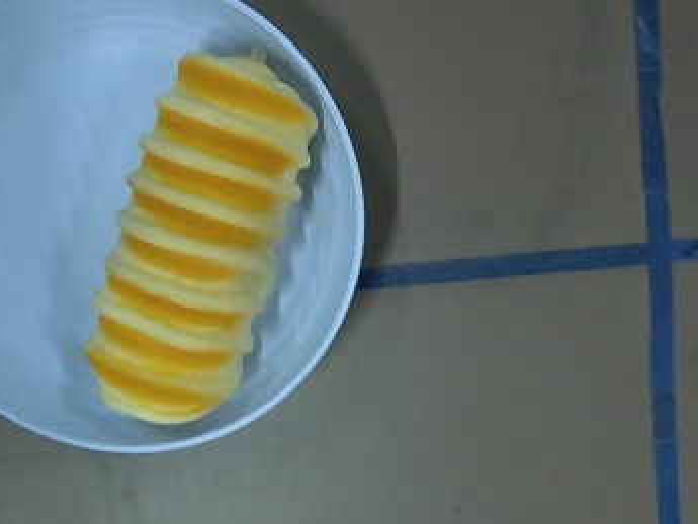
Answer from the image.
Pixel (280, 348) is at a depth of 405 millimetres.
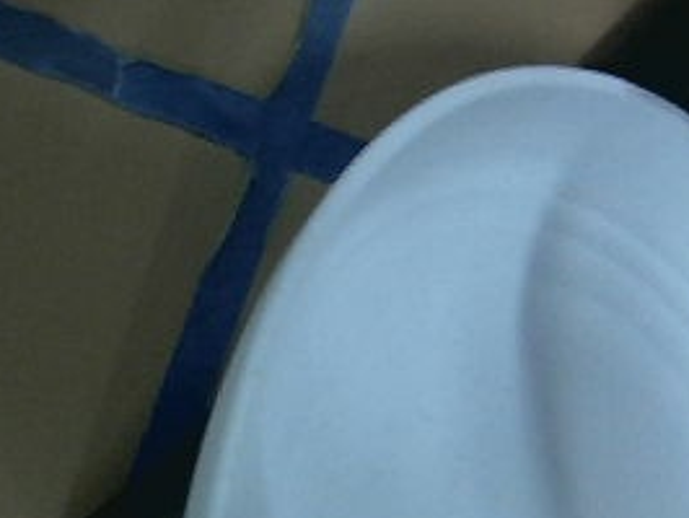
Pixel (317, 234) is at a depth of 148 millimetres.
